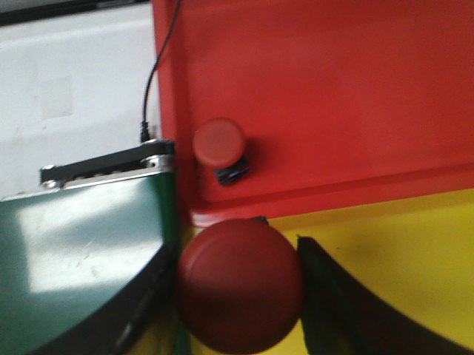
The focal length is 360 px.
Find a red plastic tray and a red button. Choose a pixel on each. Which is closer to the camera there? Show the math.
Red plastic tray: at (348, 94), depth ≈ 34.5 cm
Red button: at (219, 140), depth ≈ 26.1 cm
Compare the depths: 26.1 < 34.5
Closer: red button
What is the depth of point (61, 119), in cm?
36.2
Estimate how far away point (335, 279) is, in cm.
8.6
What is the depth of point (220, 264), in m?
0.094
